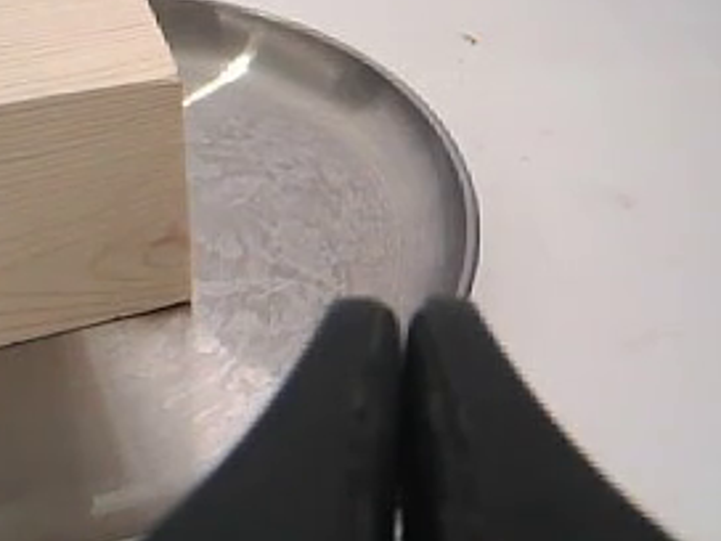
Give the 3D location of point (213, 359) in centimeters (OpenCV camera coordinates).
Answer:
(-4.1, 2.5, 37.5)

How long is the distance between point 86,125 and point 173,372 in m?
0.076

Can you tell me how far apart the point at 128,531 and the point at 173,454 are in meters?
0.025

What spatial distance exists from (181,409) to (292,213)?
89 millimetres

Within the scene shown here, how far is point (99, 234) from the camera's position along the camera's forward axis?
36.4 cm

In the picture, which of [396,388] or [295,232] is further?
[295,232]

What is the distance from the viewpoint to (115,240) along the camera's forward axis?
0.367 meters

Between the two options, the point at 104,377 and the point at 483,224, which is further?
the point at 483,224

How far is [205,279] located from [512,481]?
1.050 ft

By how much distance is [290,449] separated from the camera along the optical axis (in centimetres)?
9.0

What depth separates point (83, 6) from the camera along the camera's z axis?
0.363 metres

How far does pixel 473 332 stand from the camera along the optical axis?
11.0 cm

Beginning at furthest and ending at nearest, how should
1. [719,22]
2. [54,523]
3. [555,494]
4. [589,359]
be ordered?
[719,22], [589,359], [54,523], [555,494]

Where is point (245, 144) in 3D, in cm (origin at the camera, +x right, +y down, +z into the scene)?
(-4.0, -4.4, 45.3)

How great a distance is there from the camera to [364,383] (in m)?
0.099

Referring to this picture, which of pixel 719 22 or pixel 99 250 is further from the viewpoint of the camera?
pixel 719 22

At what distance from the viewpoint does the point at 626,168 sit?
1.495 feet

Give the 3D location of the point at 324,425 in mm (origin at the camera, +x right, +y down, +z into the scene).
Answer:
(-2, 11, 93)

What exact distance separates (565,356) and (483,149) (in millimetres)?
103

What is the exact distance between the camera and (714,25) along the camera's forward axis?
0.533 m

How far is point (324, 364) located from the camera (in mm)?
103

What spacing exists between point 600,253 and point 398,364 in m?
0.326

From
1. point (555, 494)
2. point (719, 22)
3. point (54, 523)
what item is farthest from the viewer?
point (719, 22)
